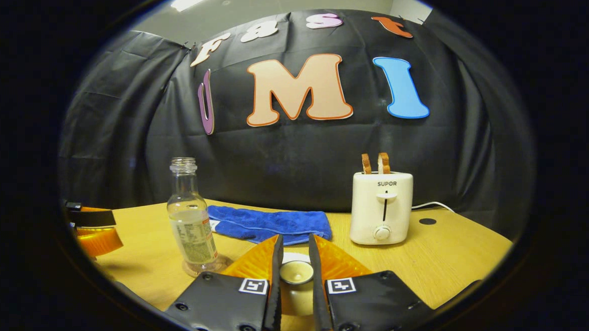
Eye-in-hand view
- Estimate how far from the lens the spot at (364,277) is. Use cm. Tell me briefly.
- Close to 6.0 cm.
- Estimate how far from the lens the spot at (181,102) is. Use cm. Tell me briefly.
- Close to 69.0 cm.
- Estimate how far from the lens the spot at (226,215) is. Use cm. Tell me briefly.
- Close to 42.6 cm.
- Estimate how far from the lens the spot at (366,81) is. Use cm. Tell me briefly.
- Close to 45.8 cm.
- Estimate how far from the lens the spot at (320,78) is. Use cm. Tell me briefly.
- Close to 49.2 cm.
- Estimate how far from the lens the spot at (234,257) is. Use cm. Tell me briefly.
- Close to 24.8 cm.
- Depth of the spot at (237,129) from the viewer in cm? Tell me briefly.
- Estimated at 59.9 cm.
